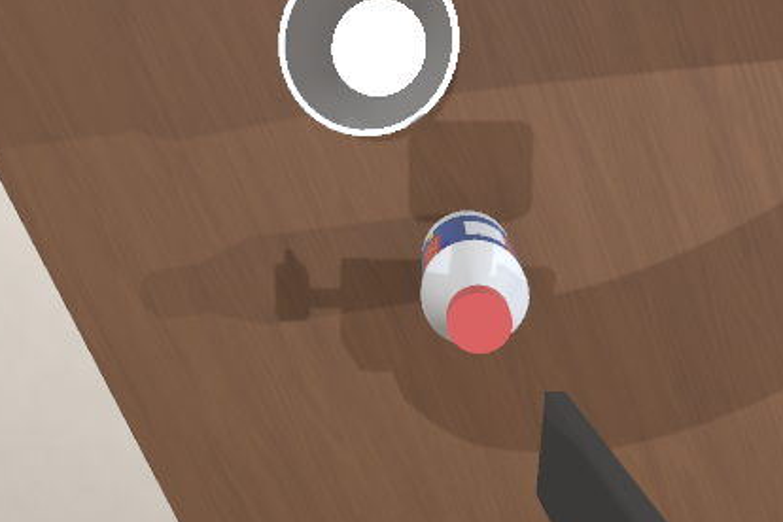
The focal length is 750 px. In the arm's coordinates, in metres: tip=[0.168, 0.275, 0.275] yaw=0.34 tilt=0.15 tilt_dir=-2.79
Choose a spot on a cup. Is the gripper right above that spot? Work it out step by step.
Cup: pixel (369, 42)
Where the gripper would land: (382, 161)
Offset right in the image ≈ -0.010 m
Offset up in the image ≈ 0.071 m
Image right, in the arm's axes = (cos(yaw), sin(yaw)) = (cos(0.34), sin(0.34)) = (0.943, 0.333)
Image up, in the arm's axes = (-sin(yaw), cos(yaw)) = (-0.333, 0.943)
Move = offset right × image right + offset up × image up = -0.010 × (0.943, 0.333) + 0.071 × (-0.333, 0.943) = (-0.033, 0.064) m
Goal = tip + move = (0.168, 0.275) + (-0.033, 0.064) = (0.135, 0.339) m
Length of the move = √((-0.033)² + 0.064²) = 0.072 m
Lined up (within 0.02 m)? 0.072 ≥ 0.02, so no
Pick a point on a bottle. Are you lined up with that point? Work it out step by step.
Bottle: pixel (471, 282)
Where the gripper would land: (382, 161)
Offset right in the image ≈ 0.051 m
Offset up in the image ≈ -0.042 m
Image right, in the arm's axes = (cos(yaw), sin(yaw)) = (cos(0.34), sin(0.34)) = (0.943, 0.333)
Image up, in the arm's axes = (-sin(yaw), cos(yaw)) = (-0.333, 0.943)
Move = offset right × image right + offset up × image up = 0.051 × (0.943, 0.333) + (-0.042) × (-0.333, 0.943) = (0.062, -0.023) m
Goal = tip + move = (0.168, 0.275) + (0.062, -0.023) = (0.230, 0.252) m
Length of the move = √(0.062² + (-0.023)²) = 0.066 m
Lined up (within 0.02 m)? 0.066 ≥ 0.02, so no
